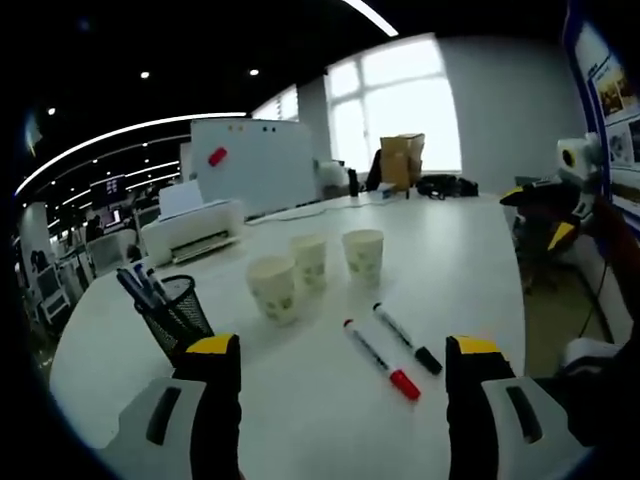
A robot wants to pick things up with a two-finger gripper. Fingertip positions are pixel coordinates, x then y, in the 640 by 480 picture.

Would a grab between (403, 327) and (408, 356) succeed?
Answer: No

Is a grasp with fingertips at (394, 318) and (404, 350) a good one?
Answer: No

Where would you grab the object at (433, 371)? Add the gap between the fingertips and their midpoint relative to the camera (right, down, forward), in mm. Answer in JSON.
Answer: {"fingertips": [[391, 343], [413, 333]], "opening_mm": 31, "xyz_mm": [76, 113, 220]}

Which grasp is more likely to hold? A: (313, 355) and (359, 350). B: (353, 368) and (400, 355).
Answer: B

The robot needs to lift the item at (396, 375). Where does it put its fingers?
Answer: [[366, 368], [388, 357]]

